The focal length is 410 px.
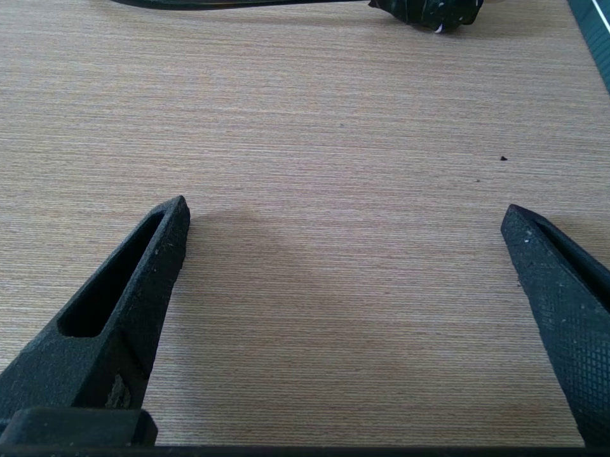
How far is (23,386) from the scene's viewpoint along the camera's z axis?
0.07m

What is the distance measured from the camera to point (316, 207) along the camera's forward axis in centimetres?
14.1

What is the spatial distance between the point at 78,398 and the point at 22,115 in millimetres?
138

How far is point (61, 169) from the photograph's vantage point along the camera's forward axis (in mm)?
146

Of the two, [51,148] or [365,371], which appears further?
[51,148]

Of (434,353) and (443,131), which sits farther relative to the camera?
(443,131)

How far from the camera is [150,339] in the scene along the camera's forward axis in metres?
0.09

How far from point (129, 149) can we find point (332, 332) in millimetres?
98

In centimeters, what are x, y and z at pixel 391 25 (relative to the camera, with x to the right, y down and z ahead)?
(4.0, -9.3, 18.7)

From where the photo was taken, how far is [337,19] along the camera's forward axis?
188 millimetres

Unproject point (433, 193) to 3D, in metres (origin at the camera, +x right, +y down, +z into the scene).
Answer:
(0.046, -0.012, 0.144)

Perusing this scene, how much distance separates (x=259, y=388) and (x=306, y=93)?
0.11 metres

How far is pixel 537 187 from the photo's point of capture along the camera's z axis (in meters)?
0.15

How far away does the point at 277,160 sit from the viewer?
0.15m

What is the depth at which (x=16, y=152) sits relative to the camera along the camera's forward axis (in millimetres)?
149

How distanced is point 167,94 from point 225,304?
91mm

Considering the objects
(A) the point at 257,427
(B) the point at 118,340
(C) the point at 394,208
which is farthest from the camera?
(C) the point at 394,208

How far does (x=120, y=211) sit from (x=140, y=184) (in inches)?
0.46

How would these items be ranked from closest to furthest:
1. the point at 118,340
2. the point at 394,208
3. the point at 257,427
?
the point at 118,340
the point at 257,427
the point at 394,208

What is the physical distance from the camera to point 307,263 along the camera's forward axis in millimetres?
131

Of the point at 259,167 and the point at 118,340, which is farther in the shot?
the point at 259,167

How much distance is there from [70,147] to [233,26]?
88 millimetres

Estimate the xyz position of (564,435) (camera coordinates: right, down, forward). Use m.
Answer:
(0.070, 0.055, 0.107)
